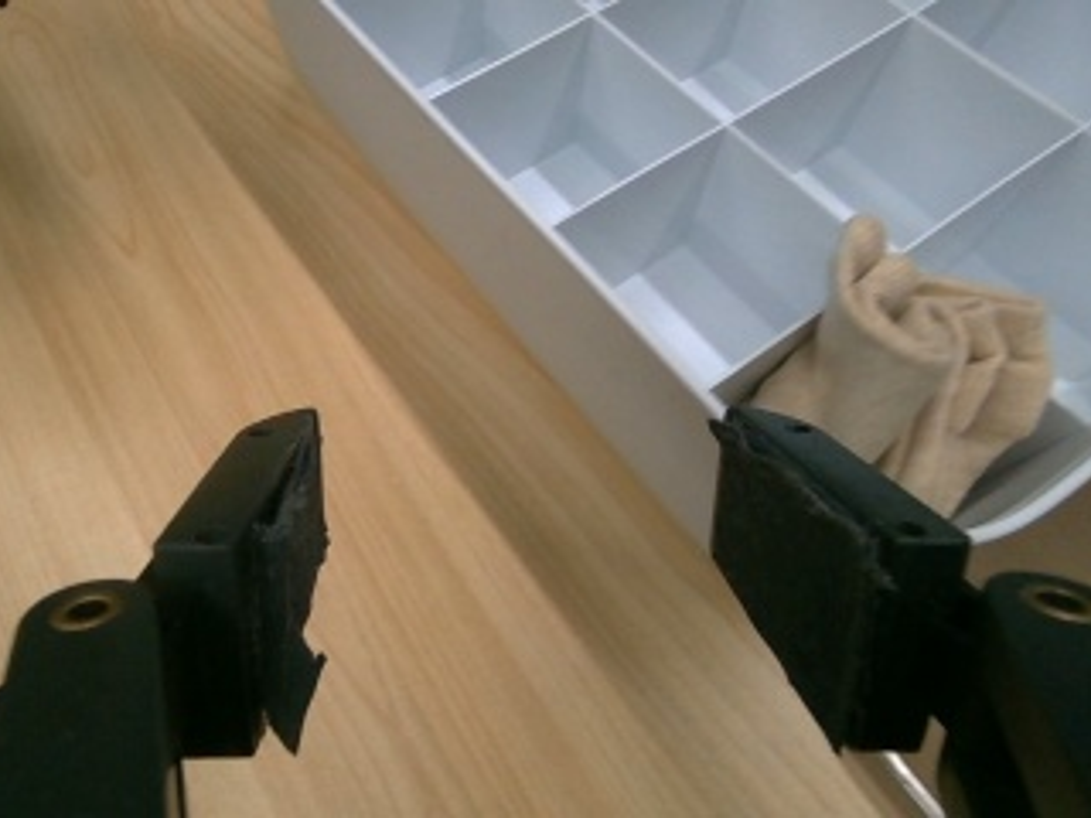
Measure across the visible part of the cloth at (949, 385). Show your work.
Actual size: about 5.4 cm
Opposite edges: (820, 317), (1031, 429)
Apparent size = sqrt((1031 - 820)^2 + (429 - 317)^2) = 239 px
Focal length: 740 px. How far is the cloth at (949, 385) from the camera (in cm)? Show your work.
Depth = focal length * actual size / apparent size = 740 * 5.4 / 239 = 16.7 cm
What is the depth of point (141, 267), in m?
0.278
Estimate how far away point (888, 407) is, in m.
0.161
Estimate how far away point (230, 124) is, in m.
0.307
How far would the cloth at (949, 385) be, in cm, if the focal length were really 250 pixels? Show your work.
Depth = focal length * actual size / apparent size = 250 * 5.4 / 239 = 5.6 cm
